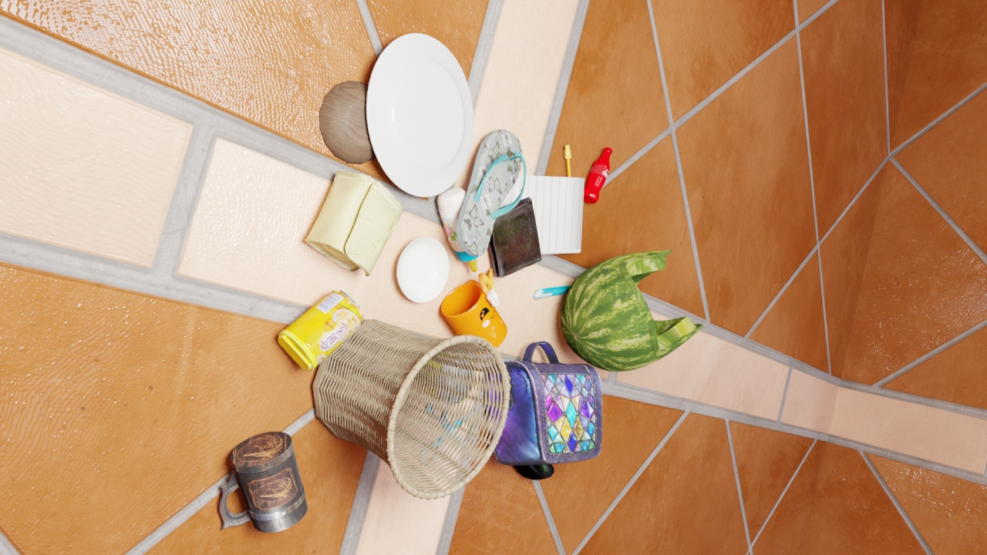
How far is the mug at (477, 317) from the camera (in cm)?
119.5
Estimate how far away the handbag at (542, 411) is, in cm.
129.6
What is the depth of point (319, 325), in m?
0.946
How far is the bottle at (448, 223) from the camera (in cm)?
115.7
